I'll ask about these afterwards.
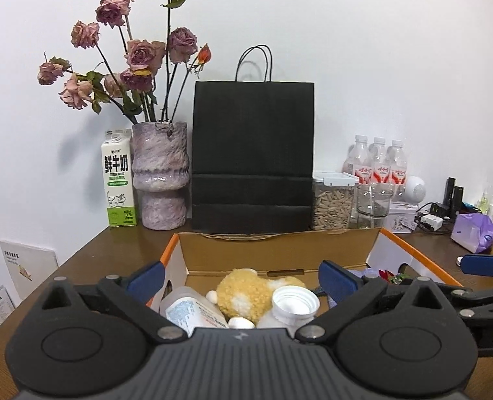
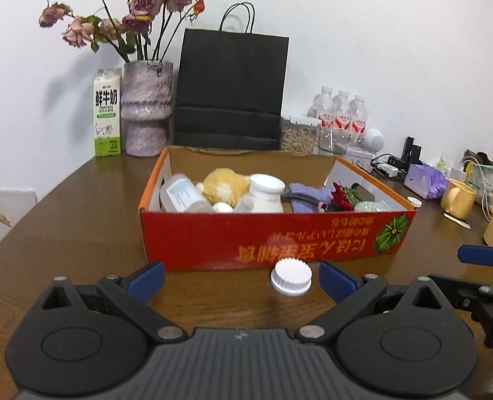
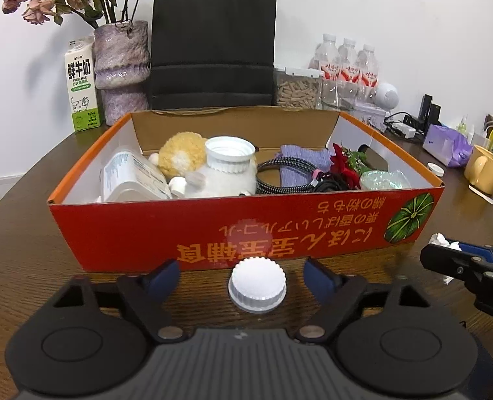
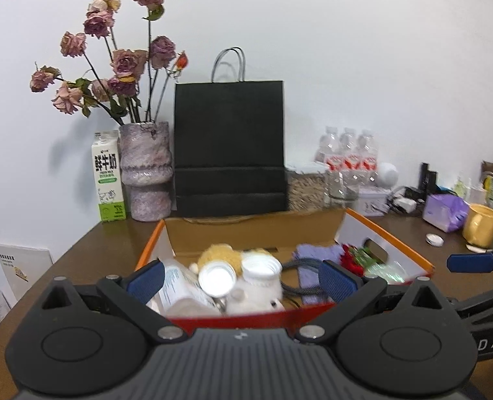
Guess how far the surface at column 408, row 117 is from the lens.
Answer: around 661mm
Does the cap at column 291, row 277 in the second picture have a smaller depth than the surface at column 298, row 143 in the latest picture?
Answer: yes
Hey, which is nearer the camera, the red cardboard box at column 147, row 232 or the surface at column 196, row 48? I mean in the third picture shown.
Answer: the red cardboard box at column 147, row 232
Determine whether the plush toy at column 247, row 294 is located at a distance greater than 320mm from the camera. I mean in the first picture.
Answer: no
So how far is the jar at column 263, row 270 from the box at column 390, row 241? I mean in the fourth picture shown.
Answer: around 198mm
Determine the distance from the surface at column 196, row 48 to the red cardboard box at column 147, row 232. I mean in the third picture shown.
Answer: around 427mm
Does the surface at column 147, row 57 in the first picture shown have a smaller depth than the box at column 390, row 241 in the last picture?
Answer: no
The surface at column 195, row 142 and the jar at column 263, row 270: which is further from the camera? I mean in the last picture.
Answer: the surface at column 195, row 142
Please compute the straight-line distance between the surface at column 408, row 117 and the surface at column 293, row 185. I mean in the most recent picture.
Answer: around 510mm
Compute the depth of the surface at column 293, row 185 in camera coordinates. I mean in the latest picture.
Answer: around 578mm
